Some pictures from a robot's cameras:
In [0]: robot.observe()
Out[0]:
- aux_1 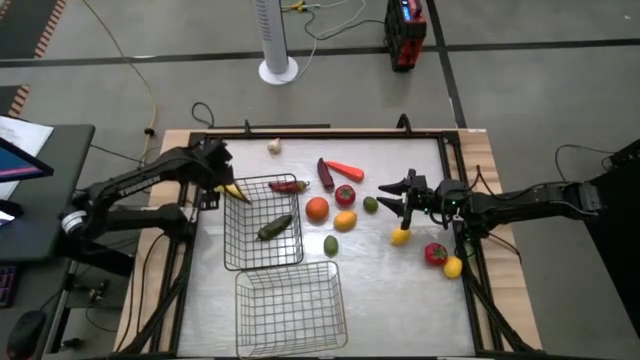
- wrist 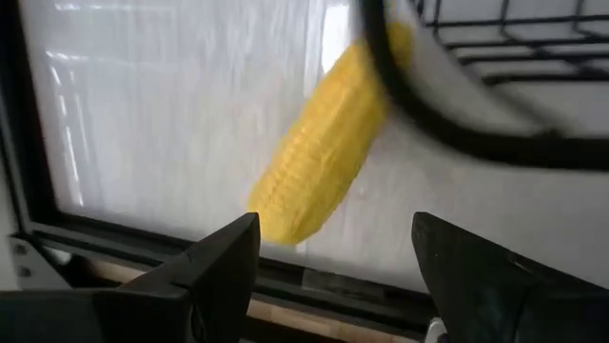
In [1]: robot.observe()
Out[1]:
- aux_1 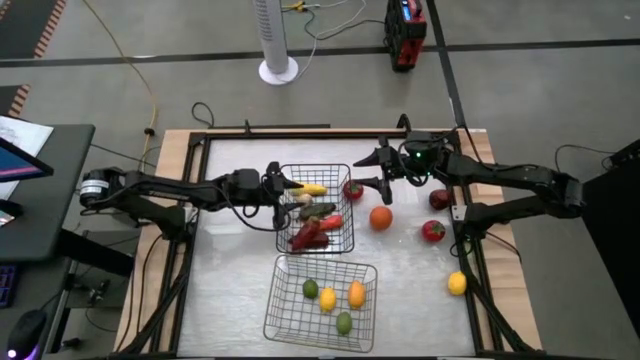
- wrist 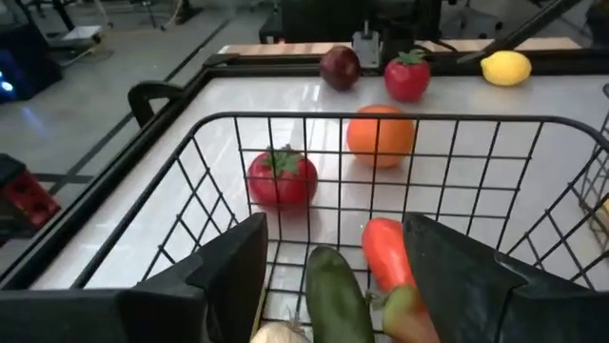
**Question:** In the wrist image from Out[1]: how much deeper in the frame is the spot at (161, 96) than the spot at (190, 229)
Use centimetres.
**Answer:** 19.6 centimeters

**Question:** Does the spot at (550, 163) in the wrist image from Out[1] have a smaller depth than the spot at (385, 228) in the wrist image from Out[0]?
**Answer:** No

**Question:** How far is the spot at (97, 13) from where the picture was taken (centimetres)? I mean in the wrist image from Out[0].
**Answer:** 18.1 centimeters

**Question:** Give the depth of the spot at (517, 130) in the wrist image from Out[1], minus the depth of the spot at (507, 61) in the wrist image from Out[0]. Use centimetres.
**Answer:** 26.8 centimeters

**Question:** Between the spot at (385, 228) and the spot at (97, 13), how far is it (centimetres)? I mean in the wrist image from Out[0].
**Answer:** 21.0 centimeters

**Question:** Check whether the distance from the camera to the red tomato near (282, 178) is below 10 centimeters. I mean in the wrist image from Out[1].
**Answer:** No

